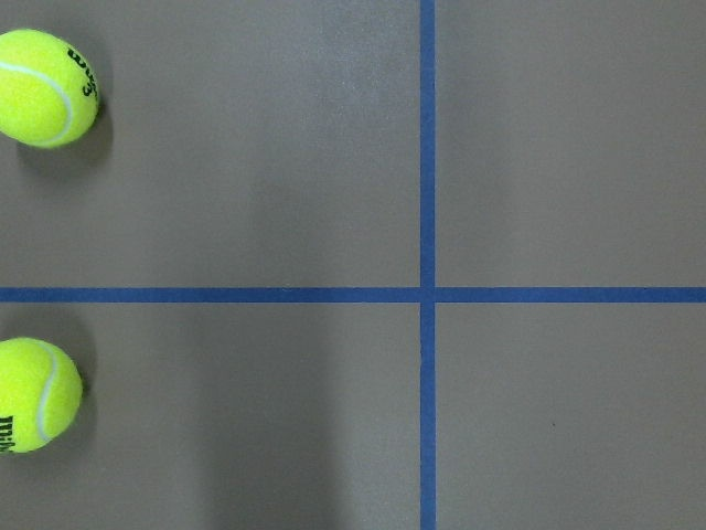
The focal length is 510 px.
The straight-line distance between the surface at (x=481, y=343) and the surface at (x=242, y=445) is 17.4 centimetres.
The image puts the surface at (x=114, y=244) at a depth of 34.9 centimetres.
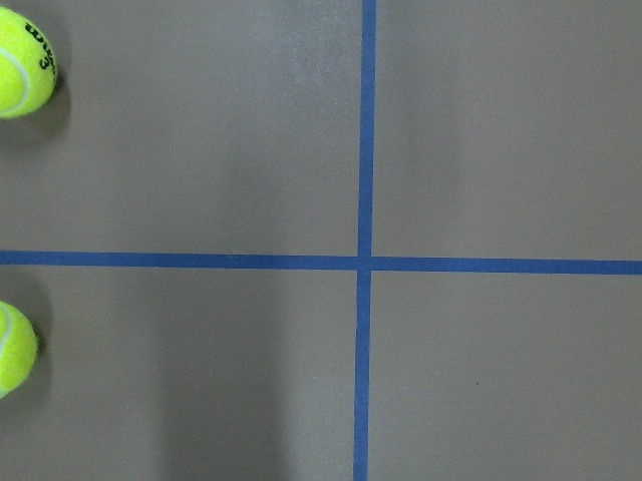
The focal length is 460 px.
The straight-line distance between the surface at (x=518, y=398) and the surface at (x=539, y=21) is 27.4 centimetres.
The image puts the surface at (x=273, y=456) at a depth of 33.2 centimetres.
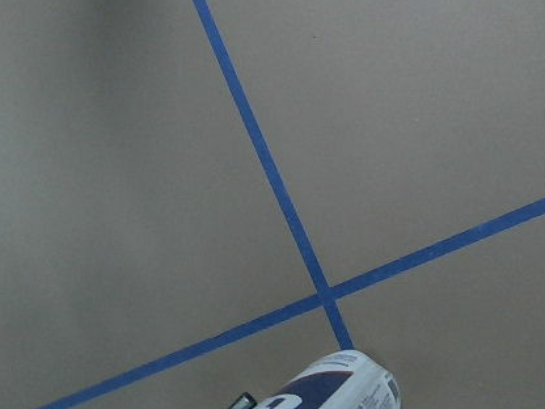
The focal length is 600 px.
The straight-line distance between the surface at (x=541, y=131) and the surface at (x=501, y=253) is 9.0 centimetres.
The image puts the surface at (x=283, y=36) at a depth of 47.3 centimetres.
